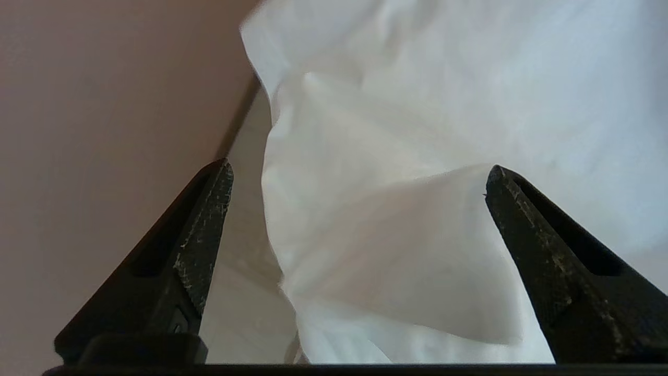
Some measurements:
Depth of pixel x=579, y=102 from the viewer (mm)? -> About 211 mm
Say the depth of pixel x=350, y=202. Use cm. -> About 27.2 cm
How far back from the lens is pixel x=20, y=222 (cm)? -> About 74.2 cm
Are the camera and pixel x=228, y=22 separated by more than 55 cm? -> Yes
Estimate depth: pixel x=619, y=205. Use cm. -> About 20.2 cm
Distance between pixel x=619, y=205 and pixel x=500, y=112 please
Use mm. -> About 90 mm
